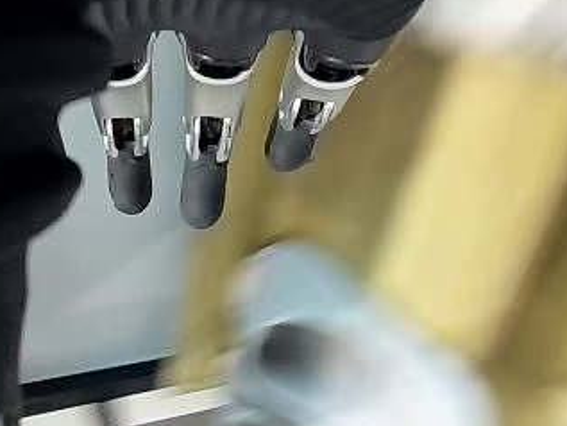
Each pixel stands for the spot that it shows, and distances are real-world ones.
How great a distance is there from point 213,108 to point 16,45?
0.10 m

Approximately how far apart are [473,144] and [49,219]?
0.978ft

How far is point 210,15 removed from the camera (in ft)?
0.26

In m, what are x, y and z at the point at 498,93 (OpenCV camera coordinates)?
(0.105, -0.060, 0.309)

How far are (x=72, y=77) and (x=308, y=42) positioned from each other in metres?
0.08

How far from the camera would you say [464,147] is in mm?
329

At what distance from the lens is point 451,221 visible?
1.118 ft

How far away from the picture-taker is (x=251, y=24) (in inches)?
3.35

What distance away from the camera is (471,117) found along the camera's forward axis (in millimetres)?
323

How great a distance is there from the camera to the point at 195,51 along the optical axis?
0.12 metres

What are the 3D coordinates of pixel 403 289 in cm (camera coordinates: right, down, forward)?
(7.5, 5.0, 37.5)

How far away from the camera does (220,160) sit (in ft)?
0.55

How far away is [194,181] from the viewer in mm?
173

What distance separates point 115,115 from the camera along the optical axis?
0.14 meters

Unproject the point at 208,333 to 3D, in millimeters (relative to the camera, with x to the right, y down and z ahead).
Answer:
(-72, 116, 511)

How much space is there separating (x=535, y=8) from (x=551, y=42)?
0.054 ft
